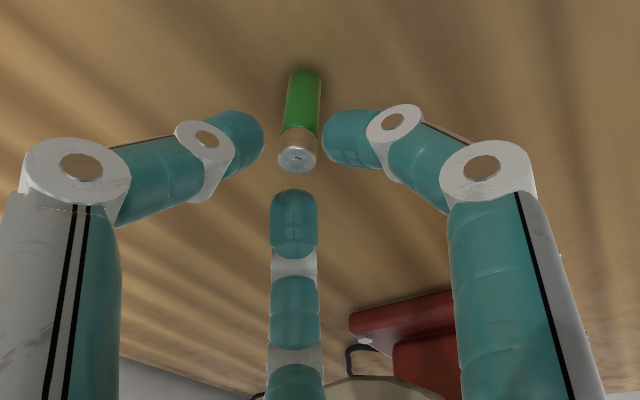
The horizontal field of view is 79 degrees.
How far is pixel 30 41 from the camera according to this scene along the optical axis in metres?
0.16

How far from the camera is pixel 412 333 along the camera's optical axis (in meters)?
0.33

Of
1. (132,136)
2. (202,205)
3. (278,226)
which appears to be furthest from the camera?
(202,205)

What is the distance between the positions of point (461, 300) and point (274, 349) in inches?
3.08

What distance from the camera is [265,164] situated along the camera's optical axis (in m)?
0.21

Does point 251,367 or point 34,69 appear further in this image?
point 251,367

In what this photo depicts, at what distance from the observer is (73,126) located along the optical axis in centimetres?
19.1

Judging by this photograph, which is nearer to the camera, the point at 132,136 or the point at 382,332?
the point at 132,136

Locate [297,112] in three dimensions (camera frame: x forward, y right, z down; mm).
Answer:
(142, -8, -32)

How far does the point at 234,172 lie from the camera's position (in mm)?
114

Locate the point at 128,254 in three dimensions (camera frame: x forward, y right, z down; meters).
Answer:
(0.282, -0.139, 0.040)

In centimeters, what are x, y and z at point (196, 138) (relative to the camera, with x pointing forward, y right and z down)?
(10.0, -3.2, -1.6)

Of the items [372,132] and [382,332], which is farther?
[382,332]

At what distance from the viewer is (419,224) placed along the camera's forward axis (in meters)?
0.24

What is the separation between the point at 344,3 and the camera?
0.14 m

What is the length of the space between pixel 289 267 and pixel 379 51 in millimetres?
92

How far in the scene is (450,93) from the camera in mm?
169

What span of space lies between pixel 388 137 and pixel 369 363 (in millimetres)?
407

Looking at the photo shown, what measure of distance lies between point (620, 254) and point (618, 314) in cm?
10.6

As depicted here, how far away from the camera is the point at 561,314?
56mm

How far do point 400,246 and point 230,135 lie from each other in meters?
0.18

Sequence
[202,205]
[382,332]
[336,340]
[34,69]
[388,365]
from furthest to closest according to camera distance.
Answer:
[388,365] > [336,340] > [382,332] > [202,205] > [34,69]

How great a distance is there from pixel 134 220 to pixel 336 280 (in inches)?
9.07
